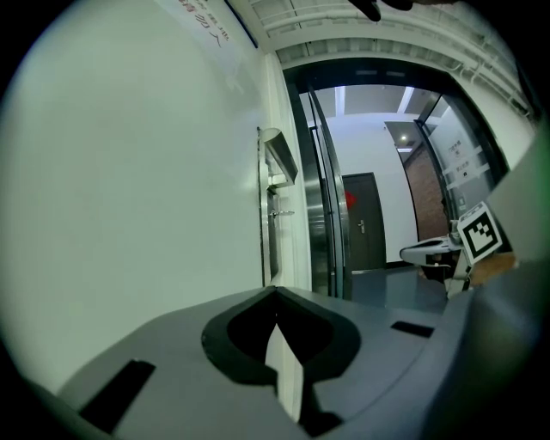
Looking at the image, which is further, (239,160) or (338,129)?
(338,129)

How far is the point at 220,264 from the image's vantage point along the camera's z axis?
0.129 metres

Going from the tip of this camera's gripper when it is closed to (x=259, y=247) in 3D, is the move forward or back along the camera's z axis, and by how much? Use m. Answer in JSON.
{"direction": "forward", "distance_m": 0.099}

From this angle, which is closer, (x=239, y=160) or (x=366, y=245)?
(x=239, y=160)

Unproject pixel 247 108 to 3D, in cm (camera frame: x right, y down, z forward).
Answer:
(-5.3, -22.8, 20.9)

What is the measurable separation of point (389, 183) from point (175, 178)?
3726mm

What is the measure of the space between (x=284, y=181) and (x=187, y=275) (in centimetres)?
20.8

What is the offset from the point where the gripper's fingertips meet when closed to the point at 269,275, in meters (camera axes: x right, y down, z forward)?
(-0.017, 0.038, 0.101)

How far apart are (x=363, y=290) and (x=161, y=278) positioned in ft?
9.134

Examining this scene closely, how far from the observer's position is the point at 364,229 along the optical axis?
2579 mm

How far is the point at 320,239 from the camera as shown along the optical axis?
0.530 m

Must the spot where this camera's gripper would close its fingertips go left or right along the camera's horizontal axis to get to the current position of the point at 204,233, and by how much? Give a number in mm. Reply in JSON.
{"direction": "left", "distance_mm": 75}

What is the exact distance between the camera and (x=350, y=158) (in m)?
2.685

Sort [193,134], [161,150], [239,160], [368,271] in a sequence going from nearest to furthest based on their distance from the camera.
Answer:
[161,150], [193,134], [239,160], [368,271]

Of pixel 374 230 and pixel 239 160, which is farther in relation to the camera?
pixel 374 230

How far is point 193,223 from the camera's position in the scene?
0.105 m

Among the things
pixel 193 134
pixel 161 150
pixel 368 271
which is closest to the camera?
pixel 161 150

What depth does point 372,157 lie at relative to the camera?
2519mm

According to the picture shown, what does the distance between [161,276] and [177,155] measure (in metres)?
0.099

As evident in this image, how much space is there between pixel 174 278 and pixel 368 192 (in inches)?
134.14

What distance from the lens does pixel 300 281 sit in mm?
294

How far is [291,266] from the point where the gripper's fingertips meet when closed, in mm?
175

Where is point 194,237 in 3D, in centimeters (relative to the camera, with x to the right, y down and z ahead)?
(-7.1, 1.4, 10.5)

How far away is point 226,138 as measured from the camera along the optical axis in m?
0.152

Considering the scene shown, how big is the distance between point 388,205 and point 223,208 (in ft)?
11.578

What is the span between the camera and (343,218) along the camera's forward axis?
54.9 cm

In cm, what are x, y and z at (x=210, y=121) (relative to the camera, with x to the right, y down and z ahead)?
(-7.7, -12.1, 12.4)
